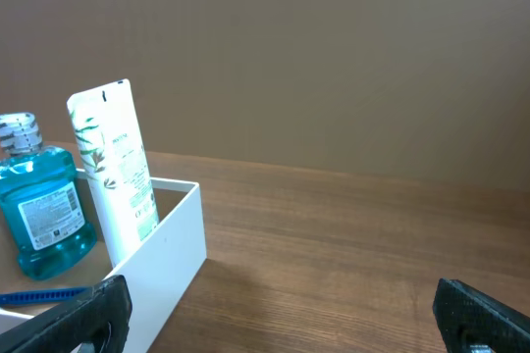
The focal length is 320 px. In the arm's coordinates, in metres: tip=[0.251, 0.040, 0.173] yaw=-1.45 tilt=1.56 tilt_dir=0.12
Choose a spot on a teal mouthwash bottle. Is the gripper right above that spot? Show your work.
Teal mouthwash bottle: pixel (28, 179)
Going straight down, the gripper lands: below the picture
Offset right in the picture ~ -0.252 m
Offset up in the picture ~ 0.200 m
Picture right, in the arm's axes = (cos(yaw), sin(yaw)) = (cos(-1.45), sin(-1.45)) = (0.121, -0.993)
Picture up, in the arm's axes = (-sin(yaw), cos(yaw)) = (0.993, 0.121)
Move = offset right * picture right + offset up * picture up = -0.252 * (0.121, -0.993) + 0.200 * (0.993, 0.121) = (0.168, 0.274) m
New position = tip + move = (0.251, 0.040) + (0.168, 0.274) = (0.419, 0.314) m
Distance to move = sqrt(0.168**2 + 0.274**2) = 0.321 m
Lined up (within 0.02 m)? 0.321 >= 0.02, so no
